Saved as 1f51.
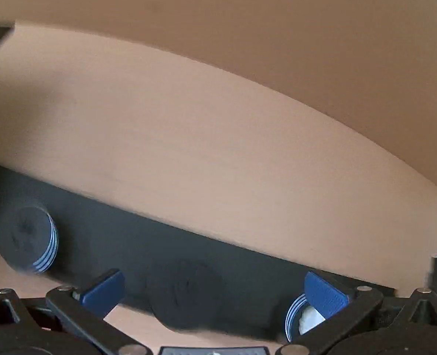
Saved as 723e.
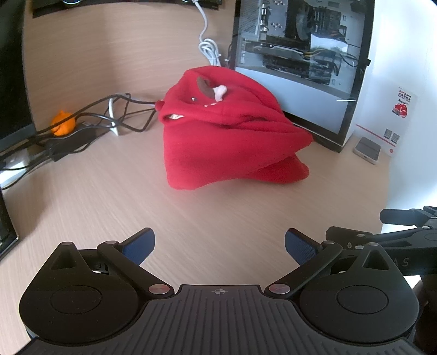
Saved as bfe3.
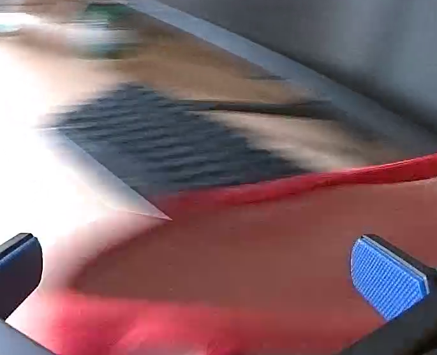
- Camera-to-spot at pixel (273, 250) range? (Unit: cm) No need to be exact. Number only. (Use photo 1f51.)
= 28
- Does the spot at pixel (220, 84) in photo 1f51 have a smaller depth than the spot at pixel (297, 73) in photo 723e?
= Yep
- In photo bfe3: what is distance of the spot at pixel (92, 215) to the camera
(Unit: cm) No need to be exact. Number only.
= 41
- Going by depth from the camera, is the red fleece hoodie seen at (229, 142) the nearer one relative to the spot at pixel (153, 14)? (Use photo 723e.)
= Yep
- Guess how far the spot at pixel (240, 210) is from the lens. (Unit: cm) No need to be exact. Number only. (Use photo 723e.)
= 25
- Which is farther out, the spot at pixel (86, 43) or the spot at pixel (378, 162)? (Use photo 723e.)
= spot at pixel (378, 162)
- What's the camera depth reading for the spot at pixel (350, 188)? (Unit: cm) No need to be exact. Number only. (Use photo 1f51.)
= 34
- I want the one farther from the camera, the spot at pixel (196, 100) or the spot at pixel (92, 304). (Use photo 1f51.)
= spot at pixel (196, 100)
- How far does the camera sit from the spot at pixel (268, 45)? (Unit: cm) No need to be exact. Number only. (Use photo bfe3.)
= 52
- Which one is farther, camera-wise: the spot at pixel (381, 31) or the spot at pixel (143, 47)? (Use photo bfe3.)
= spot at pixel (143, 47)
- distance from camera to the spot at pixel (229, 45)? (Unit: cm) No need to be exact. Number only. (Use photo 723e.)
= 53
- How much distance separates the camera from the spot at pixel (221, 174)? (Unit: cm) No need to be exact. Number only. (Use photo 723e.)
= 24
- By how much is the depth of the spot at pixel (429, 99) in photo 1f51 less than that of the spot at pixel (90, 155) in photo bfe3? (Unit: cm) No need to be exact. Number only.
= 19
